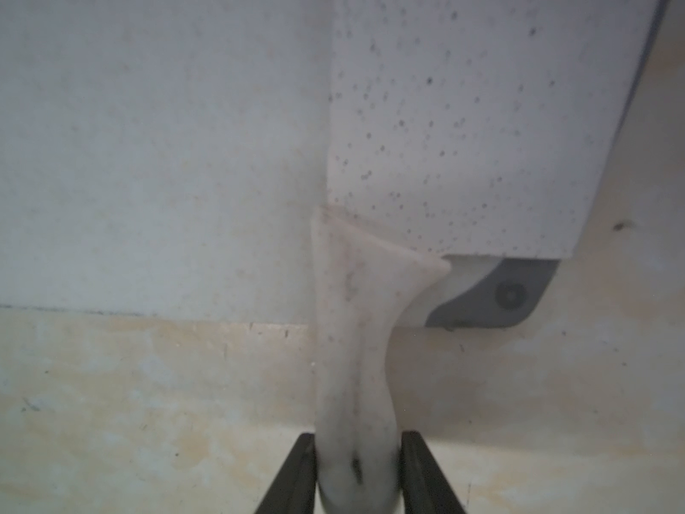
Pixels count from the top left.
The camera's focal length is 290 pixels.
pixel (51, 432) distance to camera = 12.3 centimeters.
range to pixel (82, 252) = 8.9 centimeters.
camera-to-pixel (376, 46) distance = 6.3 centimeters.
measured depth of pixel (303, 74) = 6.7 centimeters.
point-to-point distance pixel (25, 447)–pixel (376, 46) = 19.6 centimeters.
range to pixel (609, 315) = 7.8 centimeters.
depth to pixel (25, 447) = 12.8 centimeters.
